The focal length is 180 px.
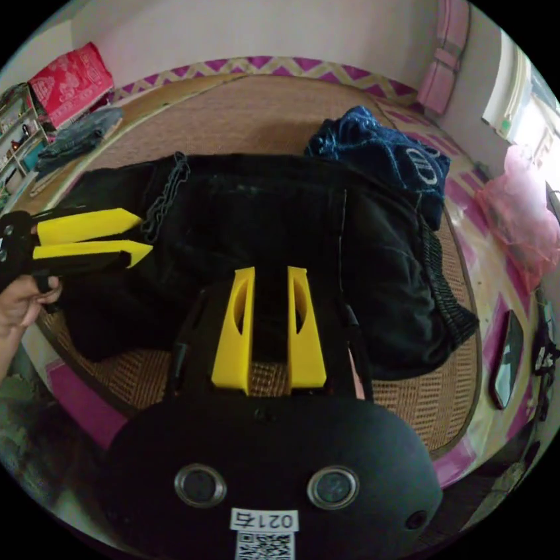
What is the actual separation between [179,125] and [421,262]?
0.807 m

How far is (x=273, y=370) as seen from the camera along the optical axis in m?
0.185

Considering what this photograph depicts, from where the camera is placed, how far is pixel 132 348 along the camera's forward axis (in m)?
0.181

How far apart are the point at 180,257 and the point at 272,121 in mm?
569

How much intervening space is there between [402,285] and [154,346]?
29.7cm

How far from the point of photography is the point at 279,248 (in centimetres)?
23.1

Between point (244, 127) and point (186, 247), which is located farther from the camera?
point (244, 127)

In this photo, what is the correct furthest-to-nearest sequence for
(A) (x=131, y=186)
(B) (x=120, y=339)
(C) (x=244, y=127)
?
(C) (x=244, y=127) > (A) (x=131, y=186) > (B) (x=120, y=339)

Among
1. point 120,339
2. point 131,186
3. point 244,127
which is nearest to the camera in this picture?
point 120,339

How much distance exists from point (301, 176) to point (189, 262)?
23.7 cm

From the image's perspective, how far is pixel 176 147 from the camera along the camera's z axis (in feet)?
1.277

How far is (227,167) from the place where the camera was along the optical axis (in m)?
0.316

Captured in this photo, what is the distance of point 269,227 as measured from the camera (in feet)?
0.792

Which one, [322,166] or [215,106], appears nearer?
[322,166]

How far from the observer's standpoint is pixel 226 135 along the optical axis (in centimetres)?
42.0

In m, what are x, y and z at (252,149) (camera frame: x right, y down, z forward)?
(-0.065, -0.320, 0.385)

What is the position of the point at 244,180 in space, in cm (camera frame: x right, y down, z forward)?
(-5.9, -17.1, 28.9)

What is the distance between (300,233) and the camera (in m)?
0.238

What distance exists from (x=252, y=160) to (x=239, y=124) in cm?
29.9

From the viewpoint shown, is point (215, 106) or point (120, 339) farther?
point (215, 106)

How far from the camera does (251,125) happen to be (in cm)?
45.8

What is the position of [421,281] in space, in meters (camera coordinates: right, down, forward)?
(0.175, 0.004, 0.194)
